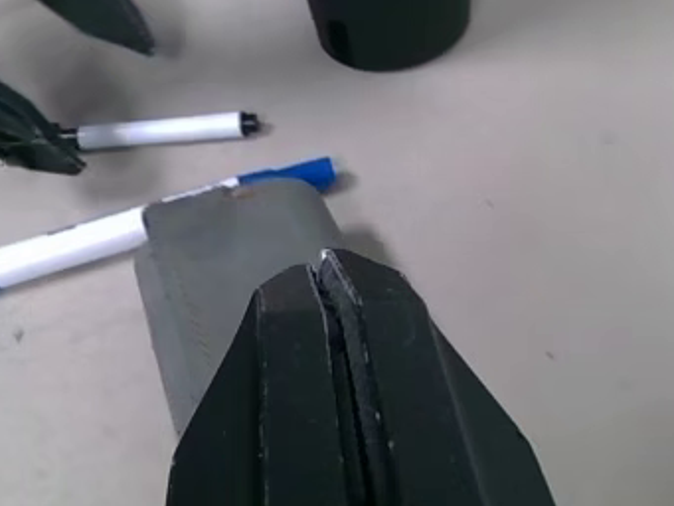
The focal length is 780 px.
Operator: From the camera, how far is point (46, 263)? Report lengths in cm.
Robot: Close to 25.1 cm.
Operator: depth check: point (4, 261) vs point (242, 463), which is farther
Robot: Point (4, 261), I'd say.
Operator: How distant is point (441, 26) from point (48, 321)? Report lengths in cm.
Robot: Looks like 16.9 cm.
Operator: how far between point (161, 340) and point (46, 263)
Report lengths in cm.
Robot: Around 7.5 cm.
